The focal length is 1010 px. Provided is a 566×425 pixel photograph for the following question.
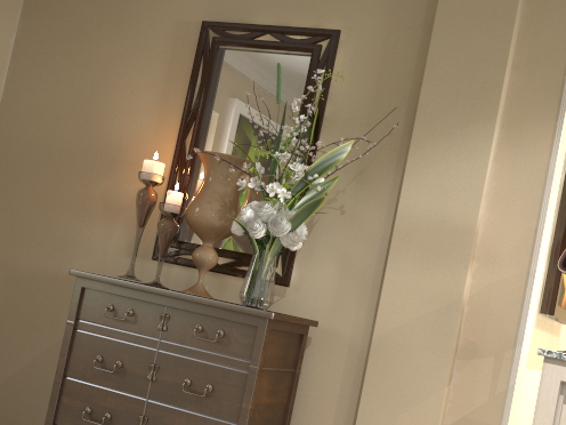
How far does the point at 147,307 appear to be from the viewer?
3517 mm

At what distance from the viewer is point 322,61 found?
3.87 m

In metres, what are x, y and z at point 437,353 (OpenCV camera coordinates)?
(0.52, 0.48, 3.50)

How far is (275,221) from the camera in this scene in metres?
3.38

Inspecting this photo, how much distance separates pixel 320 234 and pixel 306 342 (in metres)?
0.41

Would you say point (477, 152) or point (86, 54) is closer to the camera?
point (477, 152)

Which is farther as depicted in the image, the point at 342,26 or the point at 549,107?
the point at 342,26

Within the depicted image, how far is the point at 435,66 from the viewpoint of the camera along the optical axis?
3.67m

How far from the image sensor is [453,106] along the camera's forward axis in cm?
362

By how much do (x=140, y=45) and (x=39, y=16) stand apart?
1.88ft

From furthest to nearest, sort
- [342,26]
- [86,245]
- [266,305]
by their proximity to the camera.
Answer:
[86,245]
[342,26]
[266,305]

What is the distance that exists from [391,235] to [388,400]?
0.58 meters

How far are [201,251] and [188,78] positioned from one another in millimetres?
817

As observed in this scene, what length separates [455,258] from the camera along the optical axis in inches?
139

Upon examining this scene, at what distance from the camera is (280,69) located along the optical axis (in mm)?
3502

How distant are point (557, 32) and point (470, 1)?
316 millimetres

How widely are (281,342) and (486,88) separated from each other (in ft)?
3.72

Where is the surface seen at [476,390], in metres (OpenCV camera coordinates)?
(0.65, 0.60, 3.49)

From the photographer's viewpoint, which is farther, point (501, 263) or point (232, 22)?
point (232, 22)

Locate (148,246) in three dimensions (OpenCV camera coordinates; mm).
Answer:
(-543, 136, 4064)

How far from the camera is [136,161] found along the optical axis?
4.15 m

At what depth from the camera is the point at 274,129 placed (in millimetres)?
3707

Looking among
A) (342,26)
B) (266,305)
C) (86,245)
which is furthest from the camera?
(86,245)
